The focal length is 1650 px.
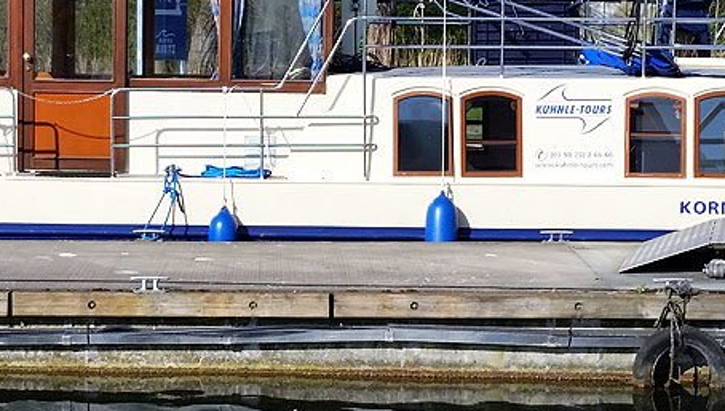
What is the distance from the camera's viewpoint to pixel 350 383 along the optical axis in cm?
1183

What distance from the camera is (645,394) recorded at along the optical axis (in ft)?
37.8

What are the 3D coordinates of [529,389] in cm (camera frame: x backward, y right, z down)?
(-1184, 118, 130)

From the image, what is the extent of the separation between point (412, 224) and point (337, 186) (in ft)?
2.49

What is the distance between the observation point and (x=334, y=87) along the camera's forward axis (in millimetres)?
14813

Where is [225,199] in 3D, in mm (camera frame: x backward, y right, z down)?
(-14687, -1216, -57)

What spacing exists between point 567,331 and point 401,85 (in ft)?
12.4

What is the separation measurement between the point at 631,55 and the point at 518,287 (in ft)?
12.4

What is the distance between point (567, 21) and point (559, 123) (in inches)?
38.0

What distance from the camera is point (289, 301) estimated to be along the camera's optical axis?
11.6m

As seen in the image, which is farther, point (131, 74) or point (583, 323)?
point (131, 74)

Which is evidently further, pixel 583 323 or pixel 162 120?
pixel 162 120

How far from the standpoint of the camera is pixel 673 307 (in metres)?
11.5

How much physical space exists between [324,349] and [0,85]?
15.6 ft

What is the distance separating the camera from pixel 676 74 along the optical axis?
49.5ft

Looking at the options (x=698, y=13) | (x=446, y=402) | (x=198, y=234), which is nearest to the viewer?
(x=446, y=402)

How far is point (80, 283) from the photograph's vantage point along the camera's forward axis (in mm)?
11970

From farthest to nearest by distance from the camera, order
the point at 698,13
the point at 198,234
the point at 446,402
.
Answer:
the point at 698,13 → the point at 198,234 → the point at 446,402

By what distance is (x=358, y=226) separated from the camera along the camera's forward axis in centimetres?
1480

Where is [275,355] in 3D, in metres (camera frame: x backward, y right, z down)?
(-11.72, -0.62, 1.06)

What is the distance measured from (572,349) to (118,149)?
16.6 feet

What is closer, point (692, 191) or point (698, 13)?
point (692, 191)

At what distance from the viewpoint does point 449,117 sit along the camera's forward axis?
14861mm
